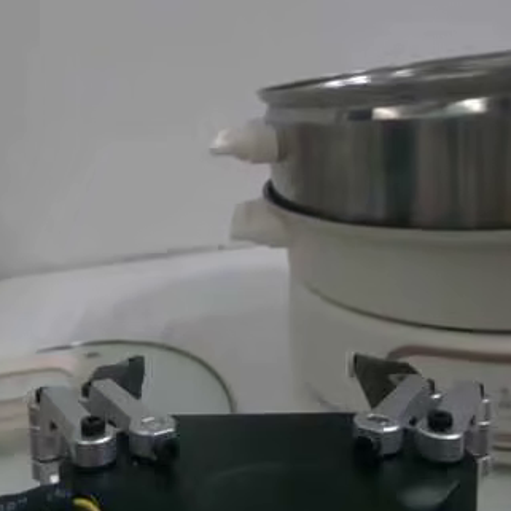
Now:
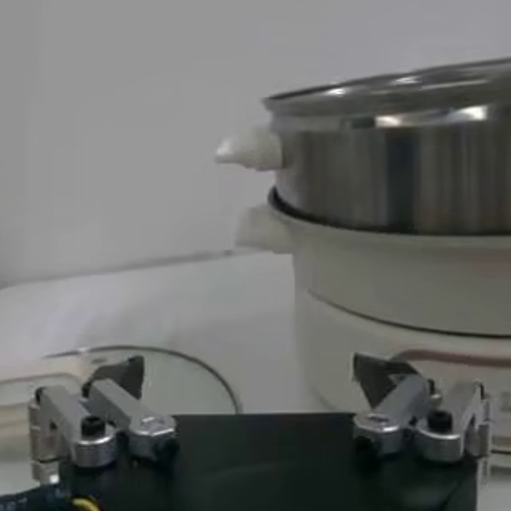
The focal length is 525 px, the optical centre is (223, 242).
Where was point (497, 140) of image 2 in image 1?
[496, 133]
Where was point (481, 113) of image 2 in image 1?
[479, 106]
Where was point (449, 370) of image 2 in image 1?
[447, 365]
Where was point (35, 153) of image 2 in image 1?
[27, 145]
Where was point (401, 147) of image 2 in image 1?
[399, 140]
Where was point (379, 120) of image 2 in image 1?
[376, 112]
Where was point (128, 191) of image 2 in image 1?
[121, 184]
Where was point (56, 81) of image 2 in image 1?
[48, 72]
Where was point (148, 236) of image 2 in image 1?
[142, 229]
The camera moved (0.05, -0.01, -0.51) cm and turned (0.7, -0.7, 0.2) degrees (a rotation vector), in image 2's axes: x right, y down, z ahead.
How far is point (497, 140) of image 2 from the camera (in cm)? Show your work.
In image 1: (496, 133)
Lens distortion: small
With the camera's turn undone = (496, 133) rotated by (-0.7, 0.7, -0.2) degrees = (503, 138)
Parallax in x = 503 - 497 = 6 px, too small to triangulate
Depth ~ 23.7 cm
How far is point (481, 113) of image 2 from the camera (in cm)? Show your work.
In image 1: (479, 106)
Lens distortion: small
With the camera's turn undone = (479, 106) rotated by (-0.7, 0.7, -0.2) degrees = (486, 111)
Parallax in x = 486 - 481 = 5 px, too small to triangulate
Depth ~ 23.7 cm
